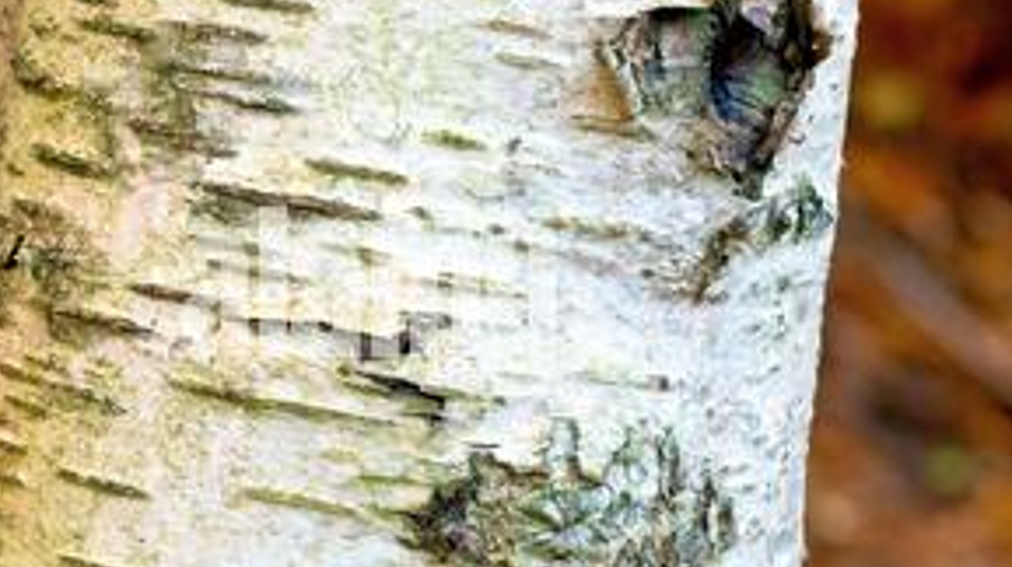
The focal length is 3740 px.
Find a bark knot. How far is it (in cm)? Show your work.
Pixel: (586, 533)
Edges: (411, 519), (733, 540)
Size in the image = √((733 − 411)² + (540 − 519)²) = 323 px
Real size ≈ 7.5 cm
Depth = focal length × real size / size in the image = 3740 × 7.5 / 323 = 86.8 cm
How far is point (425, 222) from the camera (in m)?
0.850
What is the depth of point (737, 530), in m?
0.900
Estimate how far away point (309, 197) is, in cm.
85.2
